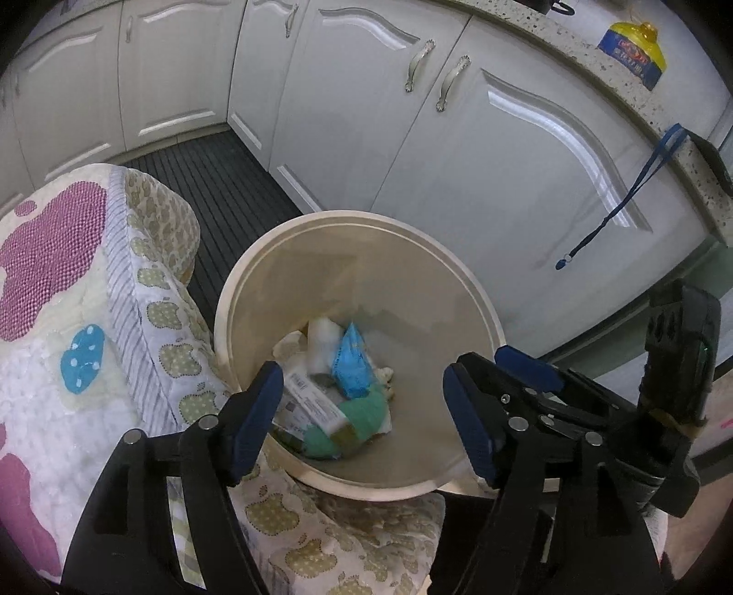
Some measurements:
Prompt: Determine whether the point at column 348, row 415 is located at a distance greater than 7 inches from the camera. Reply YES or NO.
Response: YES

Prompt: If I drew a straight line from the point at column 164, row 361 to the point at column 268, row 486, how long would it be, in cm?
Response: It comes to 7.1 centimeters.

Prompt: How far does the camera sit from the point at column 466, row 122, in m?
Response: That's 0.344 meters.

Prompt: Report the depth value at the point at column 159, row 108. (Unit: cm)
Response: It's 67.8 centimeters away.

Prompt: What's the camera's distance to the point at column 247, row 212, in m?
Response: 0.801 meters.

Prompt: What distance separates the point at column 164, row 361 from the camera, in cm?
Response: Looks like 10.2 centimeters.

